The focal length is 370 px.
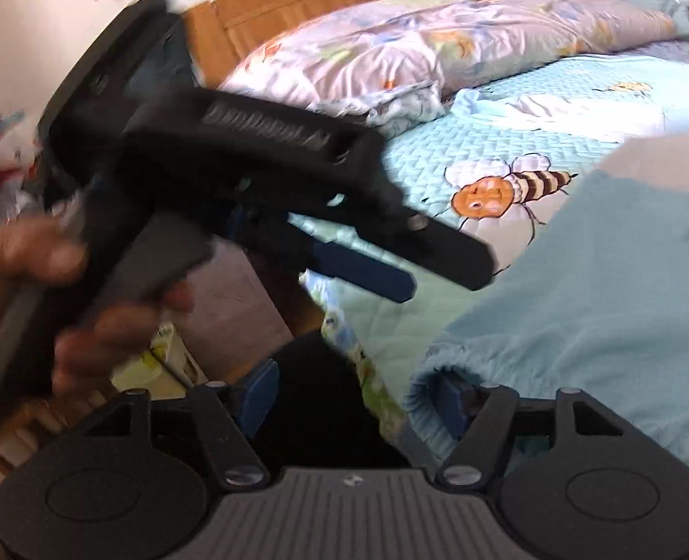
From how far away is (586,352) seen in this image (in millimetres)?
129

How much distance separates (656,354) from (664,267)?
6.3cm

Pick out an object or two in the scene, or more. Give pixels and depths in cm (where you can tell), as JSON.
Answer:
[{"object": "wooden headboard", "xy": [354, 0]}, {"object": "floral pillow", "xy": [453, 39], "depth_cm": 60.9}]

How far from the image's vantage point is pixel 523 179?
287 millimetres

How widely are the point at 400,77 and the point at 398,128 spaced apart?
0.14m

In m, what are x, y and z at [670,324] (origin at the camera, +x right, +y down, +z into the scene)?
(0.148, 0.021, 0.118)

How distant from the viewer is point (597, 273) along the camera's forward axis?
0.547 ft

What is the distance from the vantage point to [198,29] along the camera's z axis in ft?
2.81

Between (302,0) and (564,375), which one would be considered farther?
(302,0)

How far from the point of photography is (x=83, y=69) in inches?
3.78

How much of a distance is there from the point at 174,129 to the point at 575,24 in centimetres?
107.8

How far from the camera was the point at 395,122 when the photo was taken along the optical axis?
0.56m

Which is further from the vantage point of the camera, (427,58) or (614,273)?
(427,58)

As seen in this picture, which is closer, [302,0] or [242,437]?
[242,437]

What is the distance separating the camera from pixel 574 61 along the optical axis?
66.3 cm

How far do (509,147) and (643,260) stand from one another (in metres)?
0.24

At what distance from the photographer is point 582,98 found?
436 millimetres

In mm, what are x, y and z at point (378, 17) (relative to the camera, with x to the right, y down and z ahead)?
(72, -592, 678)
